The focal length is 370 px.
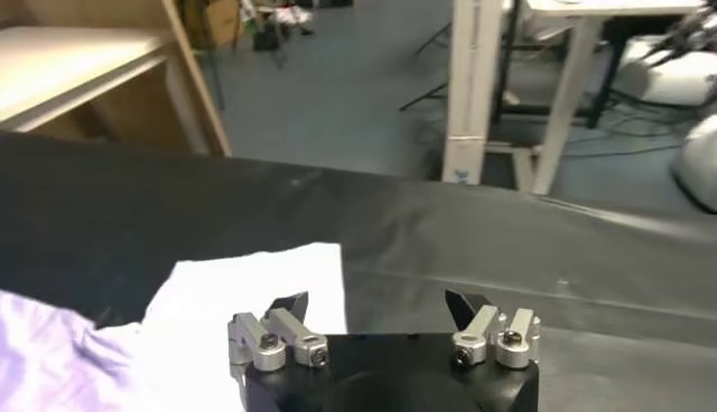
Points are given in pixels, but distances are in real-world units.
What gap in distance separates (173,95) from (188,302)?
103.3 centimetres

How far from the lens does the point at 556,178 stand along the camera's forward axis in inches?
66.03

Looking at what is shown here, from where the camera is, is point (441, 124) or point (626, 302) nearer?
point (626, 302)

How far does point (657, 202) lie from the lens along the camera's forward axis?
1.516 metres

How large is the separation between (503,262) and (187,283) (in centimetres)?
28.2

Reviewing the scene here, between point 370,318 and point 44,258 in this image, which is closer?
point 370,318

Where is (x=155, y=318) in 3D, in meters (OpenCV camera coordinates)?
(-0.170, 0.087, 0.304)

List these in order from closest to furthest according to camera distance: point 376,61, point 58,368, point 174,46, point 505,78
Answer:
point 58,368 < point 174,46 < point 505,78 < point 376,61

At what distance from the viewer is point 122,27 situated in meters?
1.330

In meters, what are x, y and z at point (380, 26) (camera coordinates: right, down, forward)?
(0.209, -1.932, 3.805)

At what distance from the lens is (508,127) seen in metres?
2.064

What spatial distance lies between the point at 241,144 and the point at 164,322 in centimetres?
199.1

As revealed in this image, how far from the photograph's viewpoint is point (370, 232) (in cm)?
36.6

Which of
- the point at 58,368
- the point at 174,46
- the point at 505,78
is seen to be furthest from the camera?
the point at 505,78

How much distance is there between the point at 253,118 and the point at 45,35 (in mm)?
1316

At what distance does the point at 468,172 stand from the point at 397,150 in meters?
0.803

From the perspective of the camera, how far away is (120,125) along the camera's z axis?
1561mm

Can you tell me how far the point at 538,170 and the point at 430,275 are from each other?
1.222 meters

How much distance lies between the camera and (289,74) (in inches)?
115.41

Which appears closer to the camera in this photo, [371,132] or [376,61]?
[371,132]

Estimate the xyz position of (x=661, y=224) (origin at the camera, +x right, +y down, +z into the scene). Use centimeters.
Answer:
(28.5, 1.1, 34.5)

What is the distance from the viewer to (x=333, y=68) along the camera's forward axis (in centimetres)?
294.9

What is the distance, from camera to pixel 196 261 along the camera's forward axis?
1.155 feet
